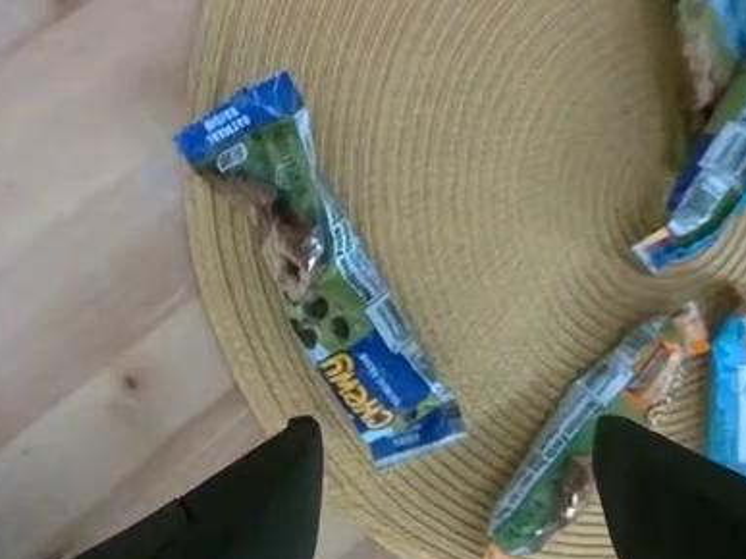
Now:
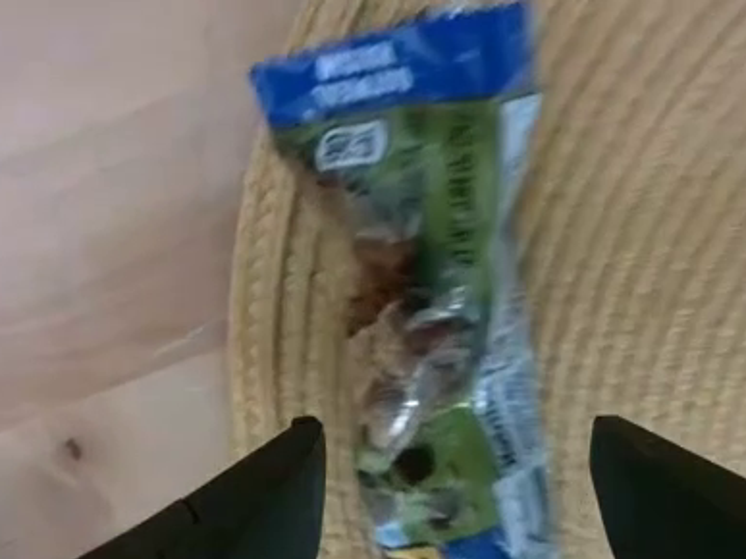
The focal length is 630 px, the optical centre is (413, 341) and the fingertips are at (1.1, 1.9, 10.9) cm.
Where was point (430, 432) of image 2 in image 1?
[320, 291]
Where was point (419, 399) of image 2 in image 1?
[306, 268]
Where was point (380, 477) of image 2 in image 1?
[303, 321]
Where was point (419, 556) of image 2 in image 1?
[338, 359]
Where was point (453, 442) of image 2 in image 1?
[335, 293]
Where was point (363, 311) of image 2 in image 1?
[263, 230]
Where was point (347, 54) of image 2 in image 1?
[216, 117]
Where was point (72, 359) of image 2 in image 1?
[116, 328]
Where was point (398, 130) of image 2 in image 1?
[250, 143]
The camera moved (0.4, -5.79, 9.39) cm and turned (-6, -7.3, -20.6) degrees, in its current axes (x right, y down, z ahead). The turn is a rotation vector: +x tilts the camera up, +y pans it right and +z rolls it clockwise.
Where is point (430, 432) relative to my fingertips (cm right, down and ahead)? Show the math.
Match in image 1: (320, 291)
Lens distortion: small
Without the rotation = (320, 291) rotated by (6, 7.3, 20.6) degrees = (434, 210)
Shift in y = 210 − 432 = -222 px
Pixels from centre = 210 − 341 = -131 px
Depth = (focal length × move down − pixels from centre × move ahead) / shift = (630 × (-5.79) − (-131) × 9.39) / (-222) = (-3647.7 − (-1230.09)) / (-222) = -2417.61 / (-222) = 10.9 cm
Right of the camera = (x − centre x) × depth / focal length = (430 − 413) × 10.9 / 630 = 0.3 cm
Down from the camera = (y − centre y) × depth / focal length = (432 − 341) × 10.9 / 630 = 1.6 cm
Offset = (right, down, depth) − fingertips = (0.3, 1.6, 10.9) − (1.1, 1.9, 10.9) = (-0.8, -0.3, 0.0) cm
Would closing now pinch that exact spot? yes
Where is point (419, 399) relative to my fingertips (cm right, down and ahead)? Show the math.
Match in image 1: (306, 268)
Lens distortion: small
Without the rotation = (306, 268) rotated by (6, 7.3, 20.6) degrees = (429, 183)
Shift in y = 183 − 399 = -216 px
Pixels from centre = 183 − 341 = -158 px
Depth = (focal length × move down − pixels from centre × move ahead) / shift = (630 × (-5.79) − (-158) × 9.39) / (-216) = (-3647.7 − (-1483.62)) / (-216) = -2164.08 / (-216) = 10.0 cm
Right of the camera = (x − centre x) × depth / focal length = (419 − 413) × 10.0 / 630 = 0.1 cm
Down from the camera = (y − centre y) × depth / focal length = (399 − 341) × 10.0 / 630 = 0.9 cm
Offset = (right, down, depth) − fingertips = (0.1, 0.9, 10.0) − (1.1, 1.9, 10.9) = (-1.0, -1.0, -0.9) cm
Would closing now pinch that exact spot? maybe
